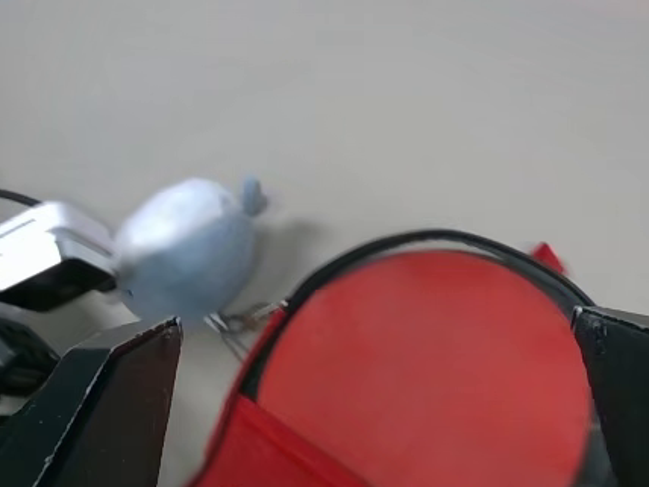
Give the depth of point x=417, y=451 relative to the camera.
around 10.2 inches

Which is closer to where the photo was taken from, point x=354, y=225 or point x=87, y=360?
point x=87, y=360

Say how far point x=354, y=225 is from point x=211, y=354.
around 4.6 inches

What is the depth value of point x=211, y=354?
around 12.1 inches

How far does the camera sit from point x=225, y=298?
around 12.3 inches

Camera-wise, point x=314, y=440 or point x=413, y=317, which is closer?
point x=314, y=440

